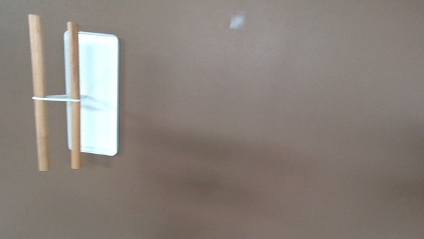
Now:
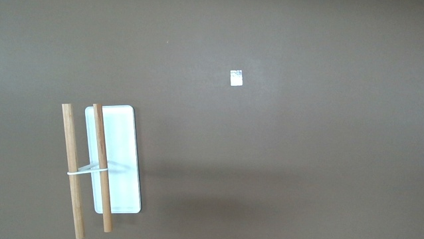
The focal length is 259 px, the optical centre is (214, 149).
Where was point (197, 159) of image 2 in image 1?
[182, 107]
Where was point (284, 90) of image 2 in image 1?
[289, 42]
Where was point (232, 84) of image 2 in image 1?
[232, 26]
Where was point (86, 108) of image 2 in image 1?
[65, 32]
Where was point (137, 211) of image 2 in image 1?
[113, 154]
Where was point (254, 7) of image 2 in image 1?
out of view
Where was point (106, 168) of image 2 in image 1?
[78, 99]
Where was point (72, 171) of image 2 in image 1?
[38, 96]
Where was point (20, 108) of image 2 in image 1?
out of view
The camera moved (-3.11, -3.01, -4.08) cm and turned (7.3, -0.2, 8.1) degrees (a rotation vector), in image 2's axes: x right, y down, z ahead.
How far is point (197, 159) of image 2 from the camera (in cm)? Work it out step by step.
Match in image 1: (182, 107)
Lens distortion: small
Without the rotation = (182, 107) rotated by (-7.3, 0.2, -8.1) degrees = (180, 145)
Parallax in x = 180 - 197 = -17 px
Pixels from centre = 180 - 214 = -34 px
Depth = (focal length * move right - pixels from centre * move ahead) / parallax = (259 * (-3.11) - (-34) * (-4.08)) / (-17) = (-805.49 - 138.72) / (-17) = -944.21 / (-17) = 55.5 cm
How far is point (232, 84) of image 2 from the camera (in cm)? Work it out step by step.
Match in image 1: (232, 26)
Lens distortion: small
Without the rotation = (232, 26) rotated by (-7.3, 0.2, -8.1) degrees = (218, 63)
Parallax in y = 63 - 84 = -21 px
Pixels from centre = 63 - 149 = -86 px
Depth = (focal length * move down - pixels from centre * move ahead) / parallax = (259 * (-3.01) - (-86) * (-4.08)) / (-21) = (-779.59 - 350.88) / (-21) = -1130.47 / (-21) = 53.8 cm
